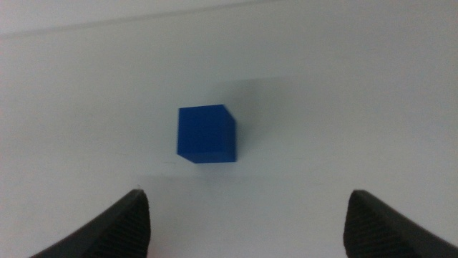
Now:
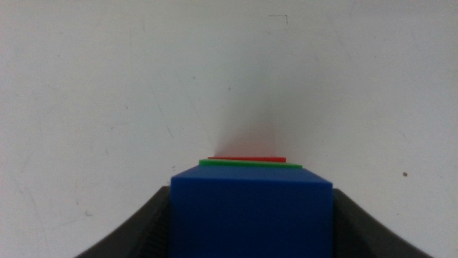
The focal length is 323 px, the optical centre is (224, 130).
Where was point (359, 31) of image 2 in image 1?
[237, 165]
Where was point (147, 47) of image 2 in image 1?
[98, 169]
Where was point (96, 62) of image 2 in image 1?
[68, 177]
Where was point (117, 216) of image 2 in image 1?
out of view
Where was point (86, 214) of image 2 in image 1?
out of view
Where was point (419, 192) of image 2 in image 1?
out of view
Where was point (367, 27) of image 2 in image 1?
[244, 162]
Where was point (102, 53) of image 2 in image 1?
[73, 171]
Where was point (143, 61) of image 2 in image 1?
[94, 178]
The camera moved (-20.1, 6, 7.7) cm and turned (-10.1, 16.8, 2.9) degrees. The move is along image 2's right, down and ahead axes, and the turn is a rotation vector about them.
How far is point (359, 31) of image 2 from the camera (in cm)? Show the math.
Same point in image 1: (237, 165)
Lens distortion: small
Without the rotation = (237, 165) rotated by (10.1, -16.8, -2.9) degrees = (141, 109)
Disparity in x = 141 - 359 = -218 px
Pixels from centre = 141 - 224 = -83 px
Depth = (focal length · move right - pixels from centre · move ahead) / disparity = (323 · (-20.1) - (-83) · 7.7) / (-218) = (-6492.3 - (-639.1)) / (-218) = -5853.2 / (-218) = 26.8 cm
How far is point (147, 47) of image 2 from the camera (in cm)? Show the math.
Same point in image 1: (98, 169)
Lens distortion: small
Without the rotation = (98, 169) rotated by (10.1, -16.8, -2.9) degrees = (-27, 123)
Disparity in x = -27 - 147 = -174 px
Pixels from centre = -27 - 224 = -251 px
Depth = (focal length · move right - pixels from centre · move ahead) / disparity = (323 · (-20.1) - (-251) · 7.7) / (-174) = (-6492.3 - (-1932.7)) / (-174) = -4559.6 / (-174) = 26.2 cm
